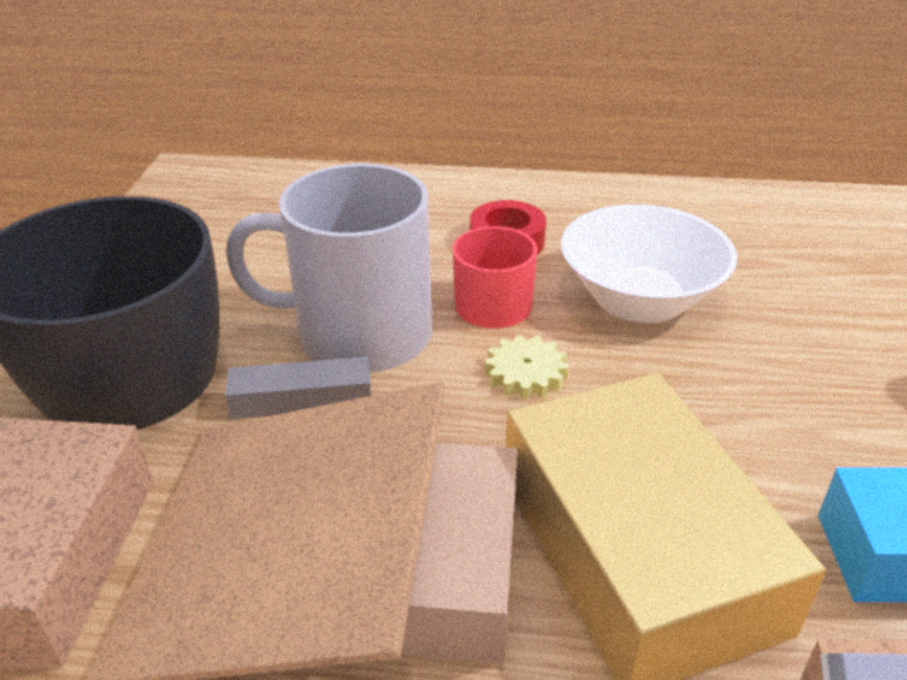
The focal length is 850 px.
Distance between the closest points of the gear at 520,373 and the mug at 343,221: 4.0 cm
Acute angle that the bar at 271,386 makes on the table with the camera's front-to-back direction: 83 deg
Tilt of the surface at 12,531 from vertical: 90 deg
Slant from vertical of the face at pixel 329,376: 90 deg
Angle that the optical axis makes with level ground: 38 deg
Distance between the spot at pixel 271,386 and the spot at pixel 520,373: 13.7 cm
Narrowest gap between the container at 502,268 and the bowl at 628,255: 1.7 cm
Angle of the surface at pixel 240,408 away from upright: 0 deg
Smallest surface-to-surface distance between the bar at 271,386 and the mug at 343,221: 0.7 cm
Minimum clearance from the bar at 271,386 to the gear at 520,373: 6.6 cm
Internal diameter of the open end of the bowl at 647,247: 10.1 cm
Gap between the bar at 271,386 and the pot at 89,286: 1.2 cm
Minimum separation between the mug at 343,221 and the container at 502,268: 1.7 cm
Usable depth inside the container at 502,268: 3.9 cm
